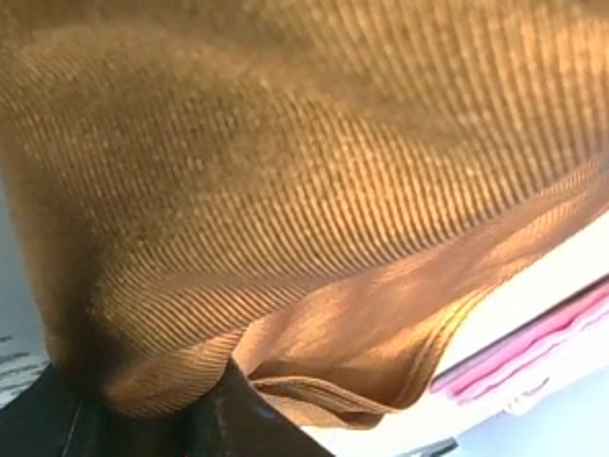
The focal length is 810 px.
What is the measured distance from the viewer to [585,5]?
3.27 inches

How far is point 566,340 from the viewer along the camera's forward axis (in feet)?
1.337

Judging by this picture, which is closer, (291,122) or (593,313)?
(291,122)

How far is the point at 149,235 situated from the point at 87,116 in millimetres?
17

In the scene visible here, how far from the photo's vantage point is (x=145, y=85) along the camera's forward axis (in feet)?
0.253

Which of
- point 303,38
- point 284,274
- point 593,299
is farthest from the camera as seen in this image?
point 593,299

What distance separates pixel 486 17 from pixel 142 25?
0.031 meters

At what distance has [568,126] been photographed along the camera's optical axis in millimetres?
88

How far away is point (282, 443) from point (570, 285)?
305 millimetres

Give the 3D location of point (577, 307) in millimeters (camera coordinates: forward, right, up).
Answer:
(392, 121, -36)

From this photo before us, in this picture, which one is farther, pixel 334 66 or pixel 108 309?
pixel 108 309

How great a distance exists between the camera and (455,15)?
0.252ft

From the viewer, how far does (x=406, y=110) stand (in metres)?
0.082

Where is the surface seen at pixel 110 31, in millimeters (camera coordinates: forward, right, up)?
(72, -18, 18)

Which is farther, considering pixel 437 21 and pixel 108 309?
pixel 108 309

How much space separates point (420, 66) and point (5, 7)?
39 mm

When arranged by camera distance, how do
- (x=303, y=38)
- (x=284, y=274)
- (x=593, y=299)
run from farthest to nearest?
(x=593, y=299) > (x=284, y=274) > (x=303, y=38)

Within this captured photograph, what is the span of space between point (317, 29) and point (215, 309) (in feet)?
0.132

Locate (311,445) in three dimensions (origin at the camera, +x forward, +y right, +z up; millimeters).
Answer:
(89, 1, -24)

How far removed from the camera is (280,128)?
0.082m

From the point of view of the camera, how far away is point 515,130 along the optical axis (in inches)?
3.38

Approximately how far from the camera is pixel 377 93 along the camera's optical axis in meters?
0.080
